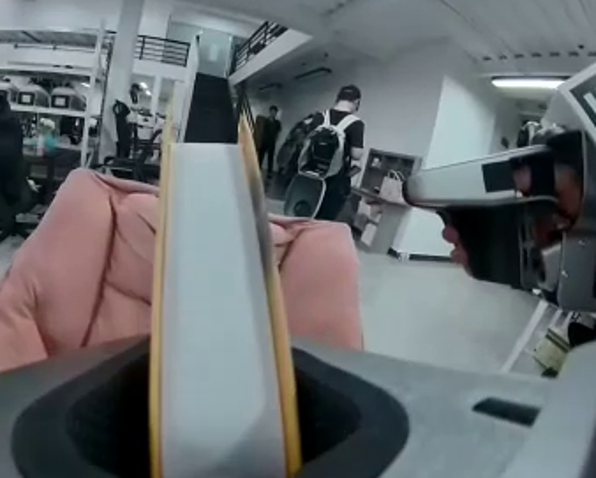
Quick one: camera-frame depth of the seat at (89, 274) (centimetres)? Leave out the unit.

39.5

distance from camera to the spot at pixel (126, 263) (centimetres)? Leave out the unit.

44.5

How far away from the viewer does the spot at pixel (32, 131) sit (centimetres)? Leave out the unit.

160.2

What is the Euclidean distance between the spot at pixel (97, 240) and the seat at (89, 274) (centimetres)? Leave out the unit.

6.9

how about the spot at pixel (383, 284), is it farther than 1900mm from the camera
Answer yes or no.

yes

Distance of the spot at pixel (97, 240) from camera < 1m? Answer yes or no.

yes

